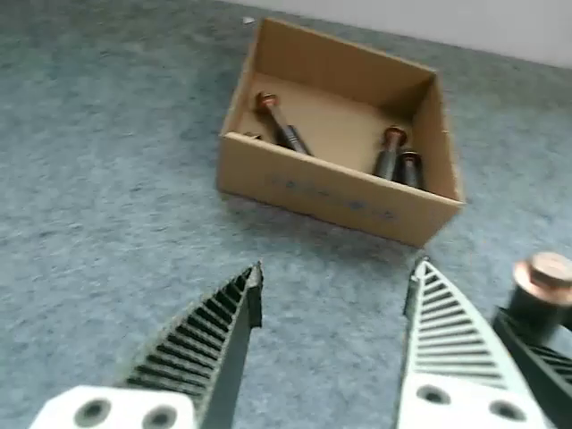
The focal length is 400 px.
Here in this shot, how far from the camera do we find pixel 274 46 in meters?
0.344

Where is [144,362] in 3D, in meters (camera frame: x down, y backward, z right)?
(0.032, -0.086, -0.030)

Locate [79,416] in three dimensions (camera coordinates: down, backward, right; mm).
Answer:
(36, -71, -36)

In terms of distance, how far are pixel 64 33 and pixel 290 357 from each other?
0.327m

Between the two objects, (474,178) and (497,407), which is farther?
(474,178)

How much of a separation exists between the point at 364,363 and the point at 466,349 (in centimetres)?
15.3

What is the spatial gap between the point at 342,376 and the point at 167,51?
0.306 m

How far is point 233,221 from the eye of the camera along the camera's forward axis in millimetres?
269

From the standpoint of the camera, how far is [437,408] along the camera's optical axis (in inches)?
2.81

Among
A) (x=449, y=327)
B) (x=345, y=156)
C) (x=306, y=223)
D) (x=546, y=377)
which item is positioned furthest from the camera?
(x=345, y=156)

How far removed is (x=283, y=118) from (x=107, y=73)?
14.8 centimetres

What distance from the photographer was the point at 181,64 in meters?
0.356

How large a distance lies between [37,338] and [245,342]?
145 mm

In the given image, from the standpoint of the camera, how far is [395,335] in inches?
9.69

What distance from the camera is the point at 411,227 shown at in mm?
274

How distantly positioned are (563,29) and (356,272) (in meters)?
0.441

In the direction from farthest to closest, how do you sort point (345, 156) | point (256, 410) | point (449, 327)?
point (345, 156) → point (256, 410) → point (449, 327)

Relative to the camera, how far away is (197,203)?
0.271 m

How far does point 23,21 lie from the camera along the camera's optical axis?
0.343m

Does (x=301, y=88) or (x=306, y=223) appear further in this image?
(x=301, y=88)

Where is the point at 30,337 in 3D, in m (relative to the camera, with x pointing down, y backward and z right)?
(0.061, -0.199, -0.126)

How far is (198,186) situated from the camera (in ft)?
0.919

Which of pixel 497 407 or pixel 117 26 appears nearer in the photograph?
pixel 497 407
